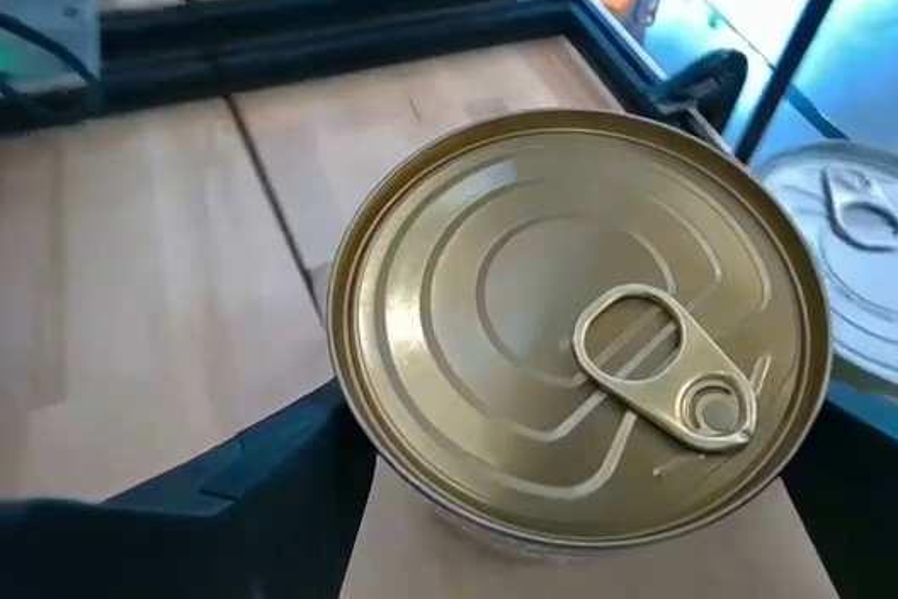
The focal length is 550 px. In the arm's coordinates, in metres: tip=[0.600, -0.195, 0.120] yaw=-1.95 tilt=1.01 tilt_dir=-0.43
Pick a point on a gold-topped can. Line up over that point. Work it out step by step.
Gold-topped can: pixel (577, 327)
Where the gripper would land: (578, 387)
Gap right in the image ≈ -0.005 m
Gap up in the image ≈ -0.004 m
Image right, in the arm's axes = (cos(yaw), sin(yaw)) = (cos(-1.95), sin(-1.95)) = (-0.370, -0.929)
Image up, in the arm's axes = (-sin(yaw), cos(yaw)) = (0.929, -0.370)
Move = gap right × image right + gap up × image up = -0.005 × (-0.370, -0.929) + (-0.004) × (0.929, -0.370) = (-0.002, 0.006) m
New position = tip + move = (0.600, -0.195) + (-0.002, 0.006) = (0.598, -0.189) m
Length of the move = √((-0.002)² + 0.006²) = 0.006 m
Lined up already (within 0.02 m)? 0.006 < 0.02, so yes
